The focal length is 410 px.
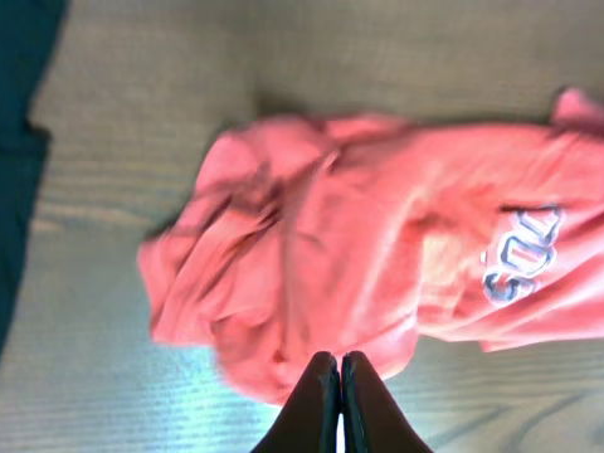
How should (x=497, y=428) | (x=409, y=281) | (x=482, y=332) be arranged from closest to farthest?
(x=409, y=281) → (x=482, y=332) → (x=497, y=428)

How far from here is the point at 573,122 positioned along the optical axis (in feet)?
1.132

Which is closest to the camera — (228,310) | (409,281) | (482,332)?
(409,281)

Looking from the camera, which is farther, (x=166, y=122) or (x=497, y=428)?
(x=497, y=428)

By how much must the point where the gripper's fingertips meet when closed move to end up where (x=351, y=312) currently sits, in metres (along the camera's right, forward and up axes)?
(0.025, 0.172, -0.023)

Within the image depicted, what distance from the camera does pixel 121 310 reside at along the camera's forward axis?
305mm

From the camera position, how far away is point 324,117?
0.319m

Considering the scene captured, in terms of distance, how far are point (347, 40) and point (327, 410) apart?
310 millimetres

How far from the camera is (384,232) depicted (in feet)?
0.906

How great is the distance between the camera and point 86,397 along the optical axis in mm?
304

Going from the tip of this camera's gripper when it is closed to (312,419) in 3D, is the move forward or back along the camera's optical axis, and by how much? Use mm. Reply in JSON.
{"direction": "back", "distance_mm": 32}

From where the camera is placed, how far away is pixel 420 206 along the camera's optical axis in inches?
11.63

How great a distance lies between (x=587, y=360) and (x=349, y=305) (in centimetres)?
26.3

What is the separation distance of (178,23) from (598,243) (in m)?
0.378

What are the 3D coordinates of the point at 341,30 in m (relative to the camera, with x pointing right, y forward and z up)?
(0.032, 0.319, 0.154)

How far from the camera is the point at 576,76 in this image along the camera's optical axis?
346mm

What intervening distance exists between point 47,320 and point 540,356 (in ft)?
1.310

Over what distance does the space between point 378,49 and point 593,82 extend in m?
0.207

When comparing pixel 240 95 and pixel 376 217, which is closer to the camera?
pixel 376 217

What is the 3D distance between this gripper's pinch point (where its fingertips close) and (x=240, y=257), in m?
0.209

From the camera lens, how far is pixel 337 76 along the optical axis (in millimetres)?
320

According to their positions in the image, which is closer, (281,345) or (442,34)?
(281,345)

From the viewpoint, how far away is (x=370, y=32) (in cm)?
32.2

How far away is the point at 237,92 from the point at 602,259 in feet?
1.099

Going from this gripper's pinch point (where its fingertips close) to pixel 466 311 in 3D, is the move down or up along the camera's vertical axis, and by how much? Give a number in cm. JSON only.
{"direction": "down", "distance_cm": 3.3}

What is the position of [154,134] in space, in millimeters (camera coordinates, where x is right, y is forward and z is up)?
(-105, 304, 66)

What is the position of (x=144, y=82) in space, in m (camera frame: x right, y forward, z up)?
(-0.112, 0.302, 0.103)
